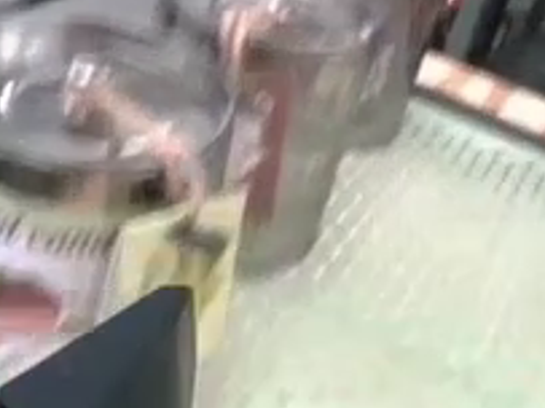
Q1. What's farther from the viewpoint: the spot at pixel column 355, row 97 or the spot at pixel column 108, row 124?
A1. spot at pixel column 355, row 97

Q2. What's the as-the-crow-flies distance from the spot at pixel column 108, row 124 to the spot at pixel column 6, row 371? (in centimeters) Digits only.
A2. 6.7

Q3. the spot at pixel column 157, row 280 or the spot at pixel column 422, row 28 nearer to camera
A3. spot at pixel column 157, row 280

